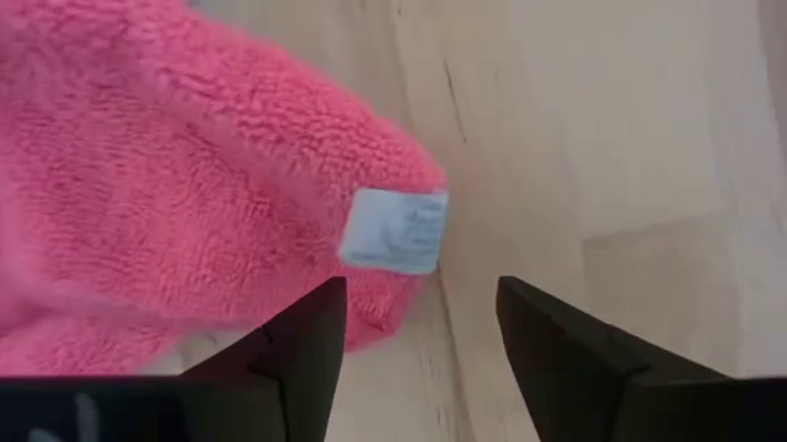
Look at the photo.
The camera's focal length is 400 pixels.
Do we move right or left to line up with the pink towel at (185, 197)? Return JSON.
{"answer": "left"}
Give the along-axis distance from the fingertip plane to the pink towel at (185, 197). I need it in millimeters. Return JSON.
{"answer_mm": 8}
